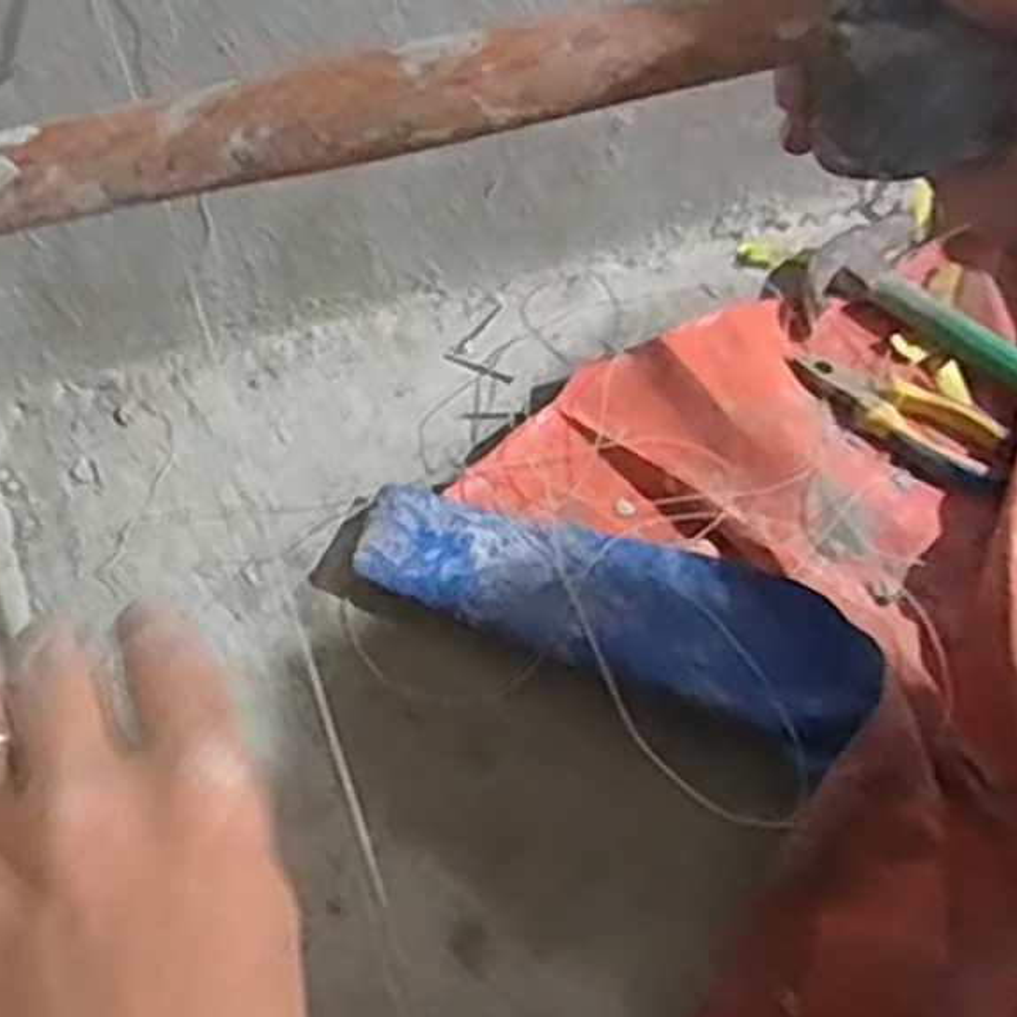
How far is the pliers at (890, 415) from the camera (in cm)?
84.2
